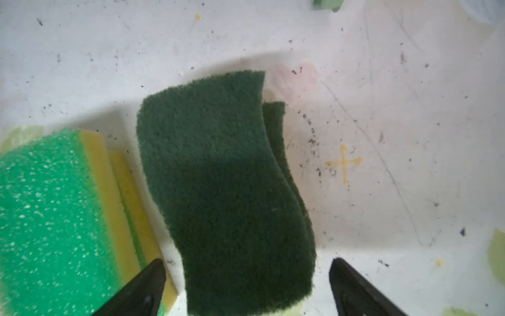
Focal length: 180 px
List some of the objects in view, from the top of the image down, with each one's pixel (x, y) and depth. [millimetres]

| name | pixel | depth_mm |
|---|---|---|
| dark green scouring pad | [243, 237] | 85 |
| green and yellow sponge | [147, 249] | 126 |

